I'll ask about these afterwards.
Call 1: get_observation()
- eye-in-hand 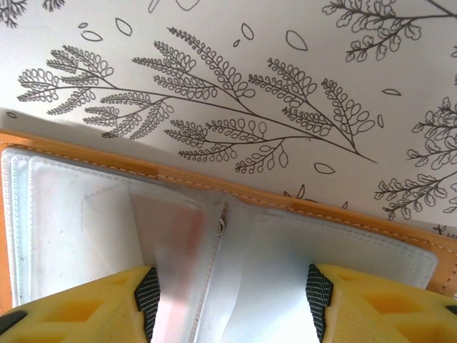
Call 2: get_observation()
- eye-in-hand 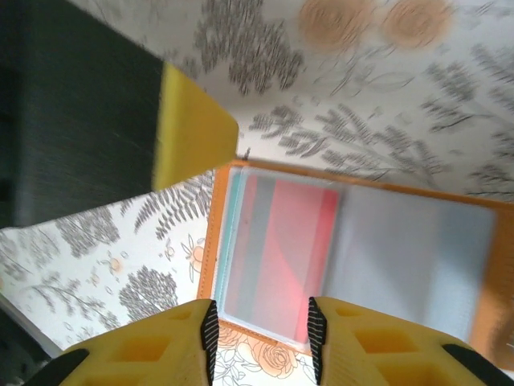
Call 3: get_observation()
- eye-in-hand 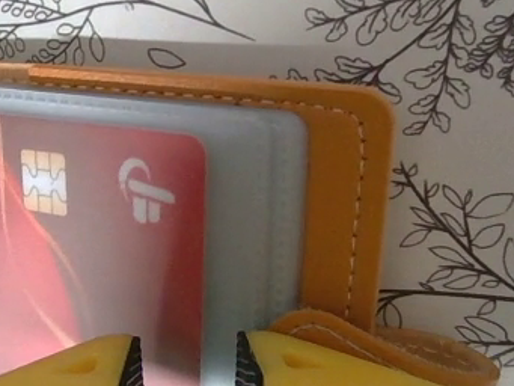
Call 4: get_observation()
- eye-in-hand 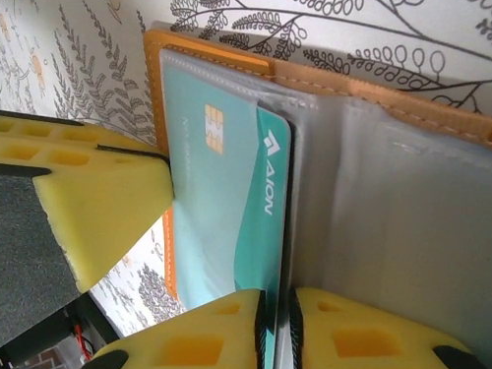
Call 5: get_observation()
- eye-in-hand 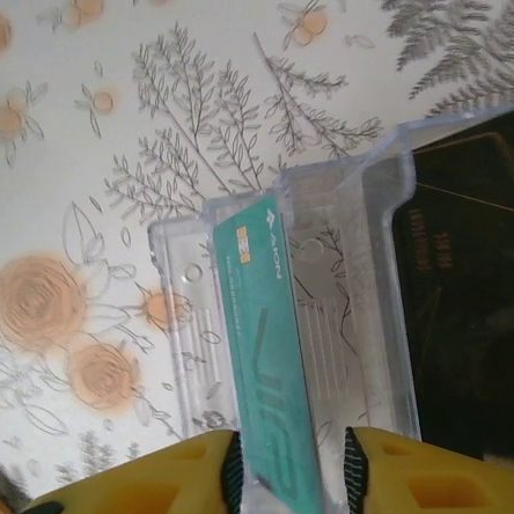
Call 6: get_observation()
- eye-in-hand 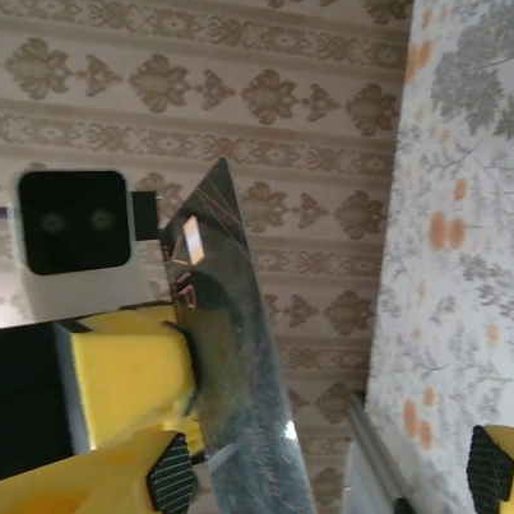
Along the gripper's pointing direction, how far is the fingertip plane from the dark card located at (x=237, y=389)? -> roughly 2.5 centimetres
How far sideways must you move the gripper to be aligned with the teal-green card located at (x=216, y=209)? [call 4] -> 1.7 centimetres to the left
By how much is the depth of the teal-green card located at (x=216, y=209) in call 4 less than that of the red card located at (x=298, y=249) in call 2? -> 6.5 centimetres
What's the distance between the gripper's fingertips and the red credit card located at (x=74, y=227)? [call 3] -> roughly 2.9 centimetres
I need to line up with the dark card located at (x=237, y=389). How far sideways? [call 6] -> 2.1 centimetres to the left
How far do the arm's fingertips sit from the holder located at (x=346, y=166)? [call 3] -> roughly 3.9 centimetres
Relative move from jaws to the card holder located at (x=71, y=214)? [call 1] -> 5.5 centimetres to the left; 1.9 centimetres up; 1.0 centimetres forward
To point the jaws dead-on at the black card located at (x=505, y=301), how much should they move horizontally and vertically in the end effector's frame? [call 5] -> 4.2 centimetres to the right; 3.0 centimetres up
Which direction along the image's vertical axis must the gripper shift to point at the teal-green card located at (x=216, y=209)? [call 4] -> up
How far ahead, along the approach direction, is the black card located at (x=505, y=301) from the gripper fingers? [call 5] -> roughly 0.9 centimetres
